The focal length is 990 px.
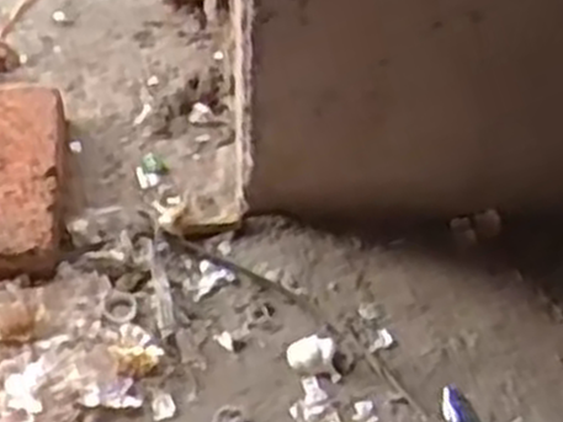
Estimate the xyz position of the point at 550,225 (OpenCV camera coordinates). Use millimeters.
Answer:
(279, 15, 1027)

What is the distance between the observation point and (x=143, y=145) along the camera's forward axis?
1.088 metres

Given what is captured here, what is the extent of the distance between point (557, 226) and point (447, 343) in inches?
7.35

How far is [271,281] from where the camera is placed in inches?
38.54

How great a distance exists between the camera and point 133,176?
3.447 feet

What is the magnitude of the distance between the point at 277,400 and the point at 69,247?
0.863 feet

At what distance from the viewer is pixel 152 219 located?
3.276ft

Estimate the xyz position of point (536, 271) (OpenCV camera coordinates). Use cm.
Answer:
(27.2, 6.4, 105.1)

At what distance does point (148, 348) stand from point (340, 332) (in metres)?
0.183

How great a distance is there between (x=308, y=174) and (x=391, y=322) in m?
0.165

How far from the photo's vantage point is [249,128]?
0.925m

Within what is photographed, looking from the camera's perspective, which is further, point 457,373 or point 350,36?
point 457,373

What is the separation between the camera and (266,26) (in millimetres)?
839

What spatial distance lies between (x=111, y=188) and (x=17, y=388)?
24.7 cm

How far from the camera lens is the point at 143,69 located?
1155mm

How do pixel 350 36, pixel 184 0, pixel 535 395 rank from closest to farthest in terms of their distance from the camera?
1. pixel 350 36
2. pixel 535 395
3. pixel 184 0

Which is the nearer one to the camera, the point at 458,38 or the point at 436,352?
the point at 458,38

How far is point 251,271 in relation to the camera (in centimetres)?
98.4

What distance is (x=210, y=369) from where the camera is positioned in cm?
92.0

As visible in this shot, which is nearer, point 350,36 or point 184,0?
point 350,36

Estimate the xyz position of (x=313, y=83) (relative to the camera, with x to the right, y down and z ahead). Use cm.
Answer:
(2.8, -11.3, 87.8)

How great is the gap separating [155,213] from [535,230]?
1.297ft

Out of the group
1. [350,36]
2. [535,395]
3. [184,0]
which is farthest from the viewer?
[184,0]
